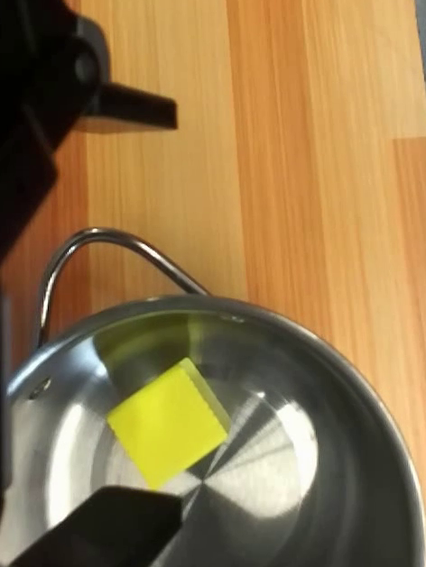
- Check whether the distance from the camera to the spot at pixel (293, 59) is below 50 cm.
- Yes.
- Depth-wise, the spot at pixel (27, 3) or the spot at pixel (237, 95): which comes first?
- The spot at pixel (27, 3).
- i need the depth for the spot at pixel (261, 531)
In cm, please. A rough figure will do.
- 25 cm.
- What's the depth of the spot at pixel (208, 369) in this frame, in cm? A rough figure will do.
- 26 cm.
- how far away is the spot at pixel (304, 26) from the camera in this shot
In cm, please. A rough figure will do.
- 28 cm.
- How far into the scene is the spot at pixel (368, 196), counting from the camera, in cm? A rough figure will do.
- 27 cm.
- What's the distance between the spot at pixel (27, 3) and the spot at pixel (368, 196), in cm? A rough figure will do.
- 20 cm.
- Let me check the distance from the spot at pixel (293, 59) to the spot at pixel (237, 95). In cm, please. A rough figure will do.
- 3 cm.
